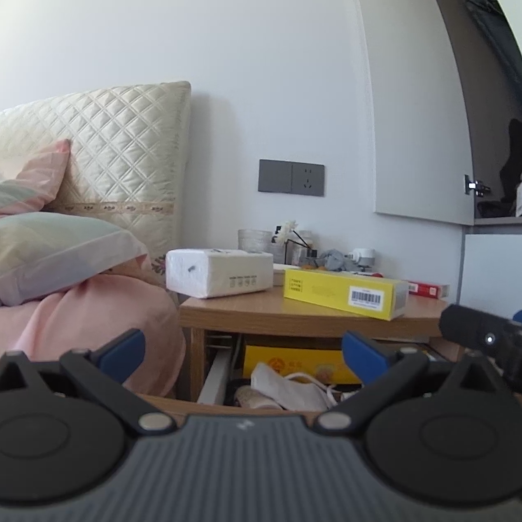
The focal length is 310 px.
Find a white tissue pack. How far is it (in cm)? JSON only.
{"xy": [219, 273], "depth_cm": 37.3}
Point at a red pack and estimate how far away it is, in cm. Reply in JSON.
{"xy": [429, 290], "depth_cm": 45.2}
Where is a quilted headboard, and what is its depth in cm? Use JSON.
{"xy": [118, 152], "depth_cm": 62.0}
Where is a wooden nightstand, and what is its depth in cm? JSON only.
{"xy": [250, 310], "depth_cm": 33.0}
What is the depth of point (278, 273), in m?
0.514
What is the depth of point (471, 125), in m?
0.697
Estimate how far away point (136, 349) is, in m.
0.125
